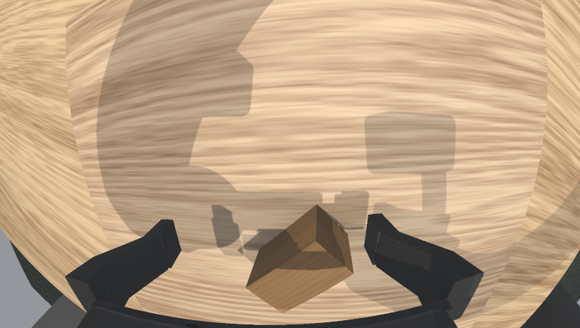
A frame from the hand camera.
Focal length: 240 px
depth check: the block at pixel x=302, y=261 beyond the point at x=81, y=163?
No
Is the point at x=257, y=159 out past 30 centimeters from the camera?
No
